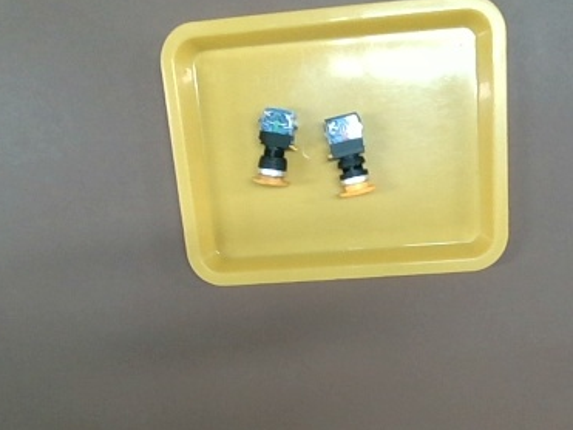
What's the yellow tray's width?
approximately 33.4 centimetres

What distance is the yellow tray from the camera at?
approximately 59.8 centimetres

